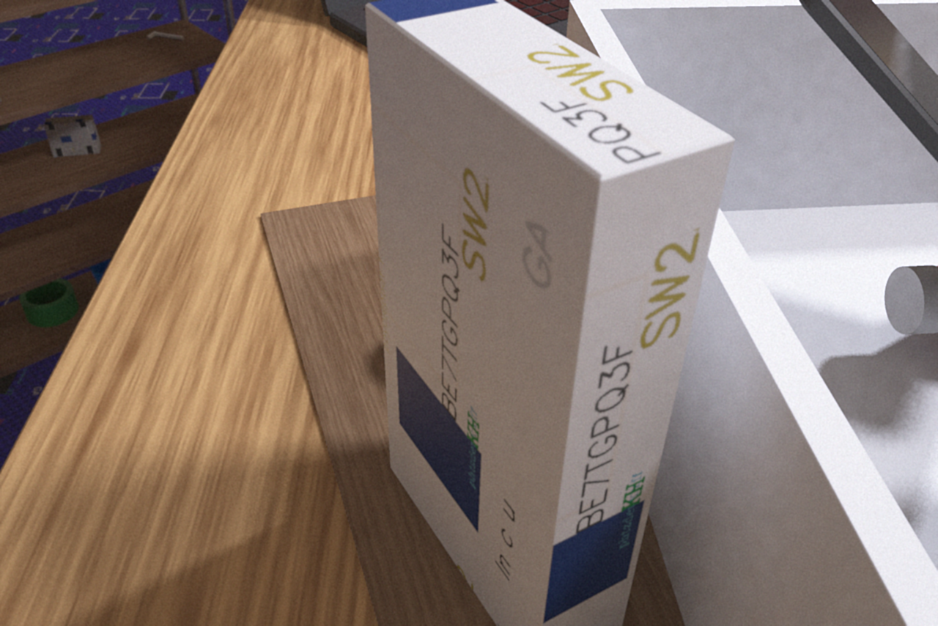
[request] 50 centimetres: is the spot at column 387, row 462 farther than that from the camera?
(1) No
(2) Yes
[reply] 1
[request] 40 centimetres: is the spot at column 881, row 533 farther than that from the camera?
(1) Yes
(2) No
[reply] 2
[request] 50 centimetres: is the spot at column 931, row 393 farther than that from the camera?
(1) No
(2) Yes
[reply] 1
